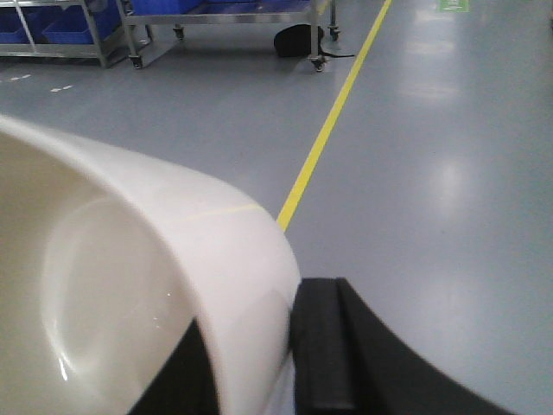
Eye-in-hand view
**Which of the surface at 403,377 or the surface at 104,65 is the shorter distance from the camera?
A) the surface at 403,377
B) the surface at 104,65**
A) the surface at 403,377

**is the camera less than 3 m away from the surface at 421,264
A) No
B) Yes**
B) Yes

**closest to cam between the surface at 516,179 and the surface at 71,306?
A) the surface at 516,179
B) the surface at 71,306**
B) the surface at 71,306

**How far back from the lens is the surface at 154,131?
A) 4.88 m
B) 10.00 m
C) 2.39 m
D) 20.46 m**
C) 2.39 m

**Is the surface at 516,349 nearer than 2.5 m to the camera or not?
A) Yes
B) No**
A) Yes

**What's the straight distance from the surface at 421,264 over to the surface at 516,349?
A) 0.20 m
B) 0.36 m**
B) 0.36 m

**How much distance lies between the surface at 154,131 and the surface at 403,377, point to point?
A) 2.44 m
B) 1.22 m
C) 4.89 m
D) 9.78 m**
A) 2.44 m

